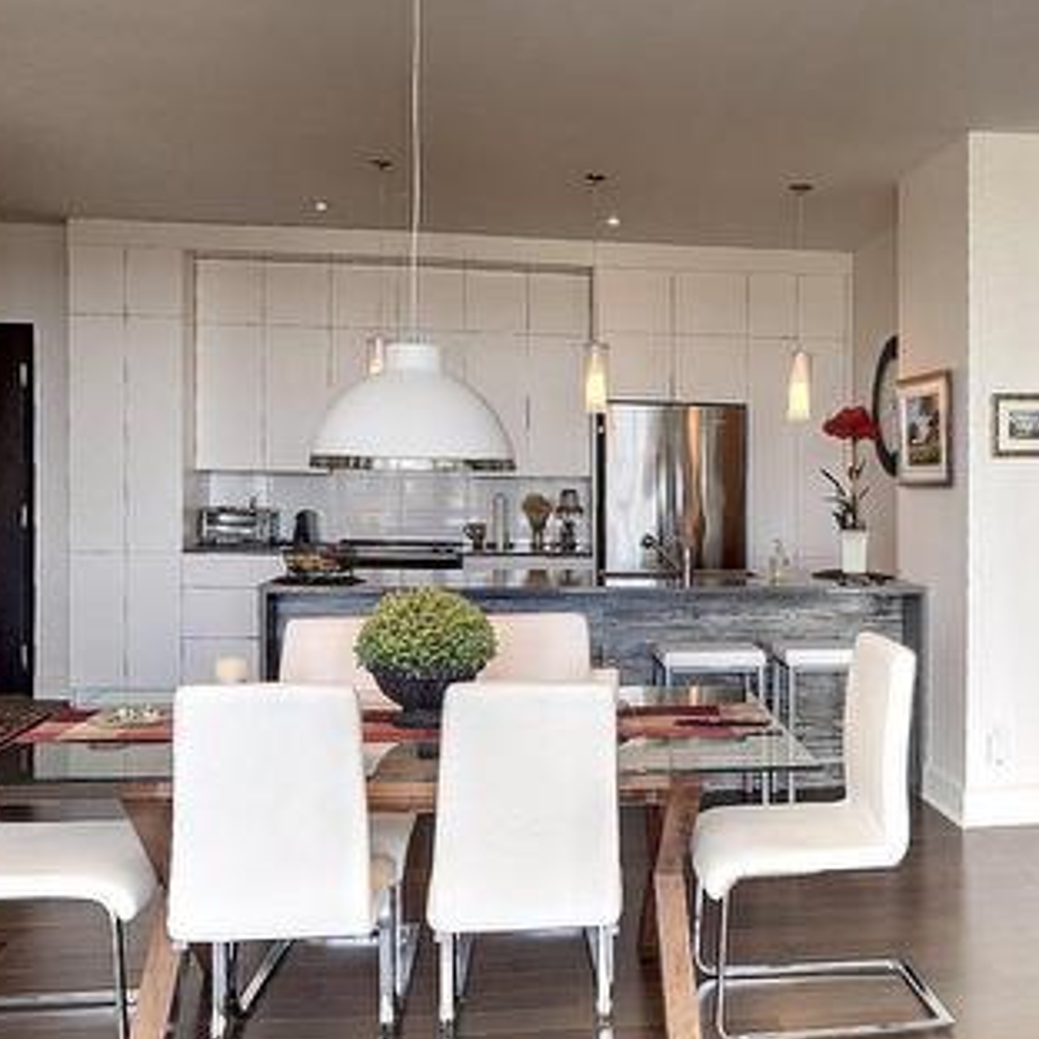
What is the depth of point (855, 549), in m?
5.395
